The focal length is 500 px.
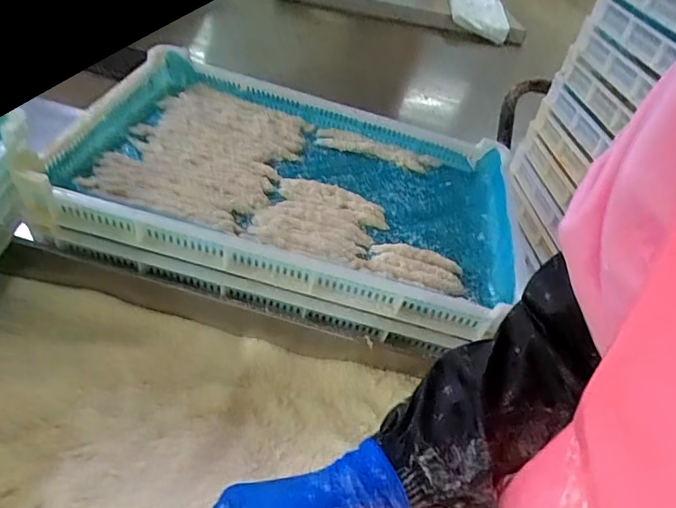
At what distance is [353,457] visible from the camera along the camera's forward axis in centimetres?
36.4

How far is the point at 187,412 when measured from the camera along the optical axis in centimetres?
54.3

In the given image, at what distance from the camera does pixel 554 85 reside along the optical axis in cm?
110.8

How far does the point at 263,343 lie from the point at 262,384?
0.048 meters

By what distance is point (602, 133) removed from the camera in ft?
3.096

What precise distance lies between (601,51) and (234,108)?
2.294 feet

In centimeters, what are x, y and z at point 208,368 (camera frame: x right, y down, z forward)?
(-14.9, 13.2, 58.1)

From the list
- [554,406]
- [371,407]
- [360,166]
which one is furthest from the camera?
[360,166]

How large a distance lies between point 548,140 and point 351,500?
3.132 feet

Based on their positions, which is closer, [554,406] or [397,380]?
[554,406]

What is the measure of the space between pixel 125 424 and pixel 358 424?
0.245m

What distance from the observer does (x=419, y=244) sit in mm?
659

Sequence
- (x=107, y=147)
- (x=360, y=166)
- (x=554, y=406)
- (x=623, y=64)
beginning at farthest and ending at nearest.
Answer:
(x=623, y=64) → (x=360, y=166) → (x=107, y=147) → (x=554, y=406)

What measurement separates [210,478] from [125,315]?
0.221m

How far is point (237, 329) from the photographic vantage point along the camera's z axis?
1.972 ft

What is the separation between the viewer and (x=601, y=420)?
22.7cm

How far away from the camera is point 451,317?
0.560 metres

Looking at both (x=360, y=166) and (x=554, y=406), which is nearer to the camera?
(x=554, y=406)

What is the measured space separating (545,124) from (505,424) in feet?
2.950

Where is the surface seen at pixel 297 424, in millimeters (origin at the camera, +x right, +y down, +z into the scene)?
(-45, 190, 562)

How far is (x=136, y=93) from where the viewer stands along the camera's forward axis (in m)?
0.720

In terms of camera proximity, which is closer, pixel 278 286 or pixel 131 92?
pixel 278 286

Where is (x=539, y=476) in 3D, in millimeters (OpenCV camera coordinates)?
(123, 136, 308)
